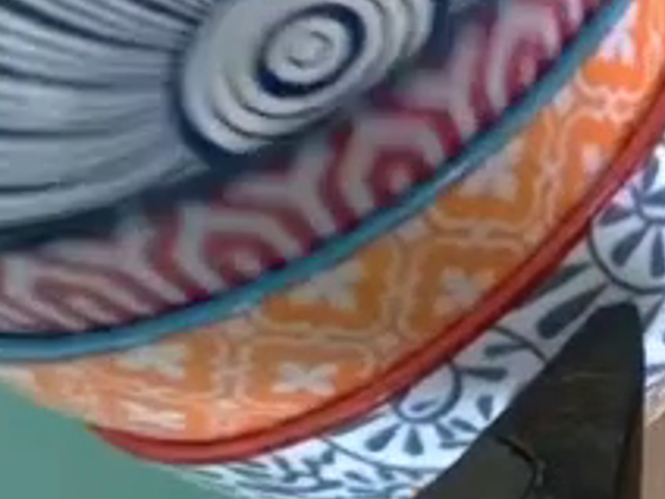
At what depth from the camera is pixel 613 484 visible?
0.219 ft

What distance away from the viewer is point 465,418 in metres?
0.13

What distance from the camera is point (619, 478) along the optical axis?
0.07 m

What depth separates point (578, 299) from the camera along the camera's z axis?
0.13 m
